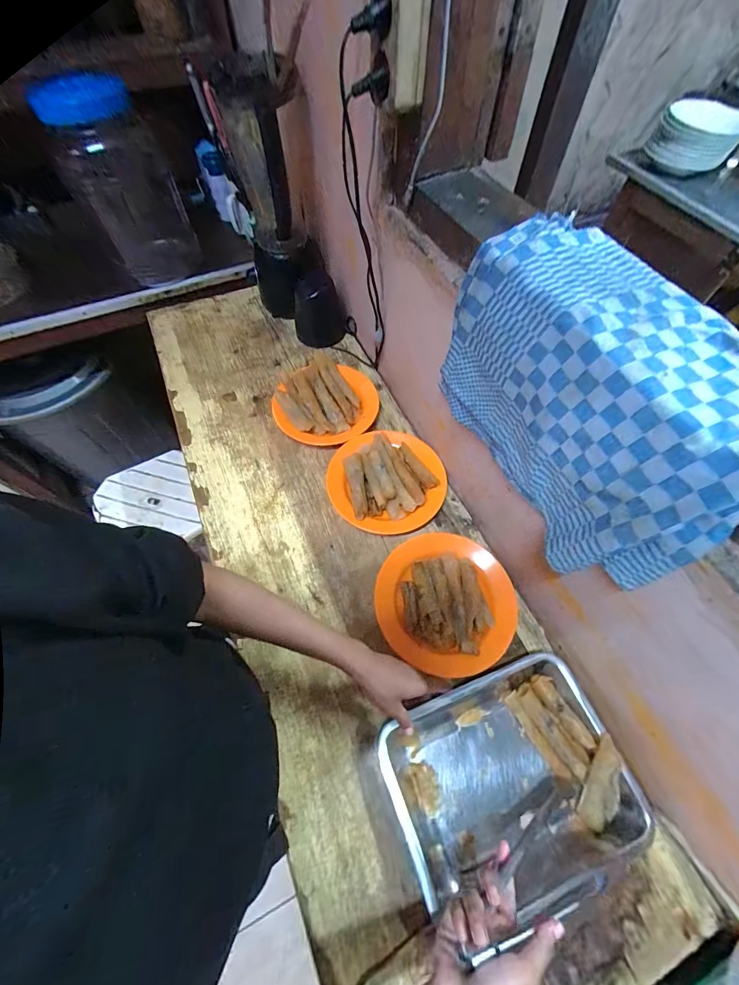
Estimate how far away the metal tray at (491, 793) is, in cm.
46.6
